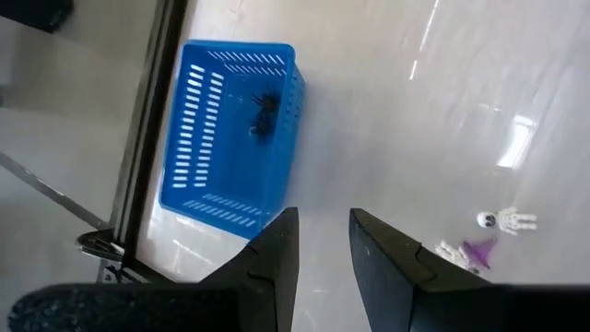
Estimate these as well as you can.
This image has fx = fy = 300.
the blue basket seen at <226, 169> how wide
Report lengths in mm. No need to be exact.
About 115 mm.
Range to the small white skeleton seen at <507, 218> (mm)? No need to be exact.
About 214 mm.
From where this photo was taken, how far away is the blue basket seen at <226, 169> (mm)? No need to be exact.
About 310 mm.
